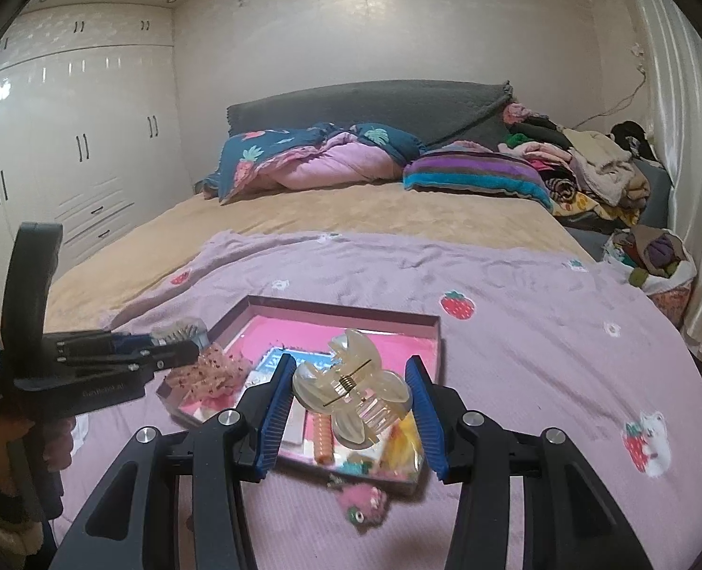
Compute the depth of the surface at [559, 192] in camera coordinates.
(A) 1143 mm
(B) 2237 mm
(A) 1143 mm
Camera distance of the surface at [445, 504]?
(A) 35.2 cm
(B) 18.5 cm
(B) 18.5 cm
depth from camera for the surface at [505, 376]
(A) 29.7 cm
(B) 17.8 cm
(A) 29.7 cm
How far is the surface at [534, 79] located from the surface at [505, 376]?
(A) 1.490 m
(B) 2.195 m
(B) 2.195 m
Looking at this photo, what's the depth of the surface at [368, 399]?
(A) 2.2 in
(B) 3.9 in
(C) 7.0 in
(B) 3.9 in
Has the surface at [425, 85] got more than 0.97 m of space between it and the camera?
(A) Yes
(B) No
(A) Yes
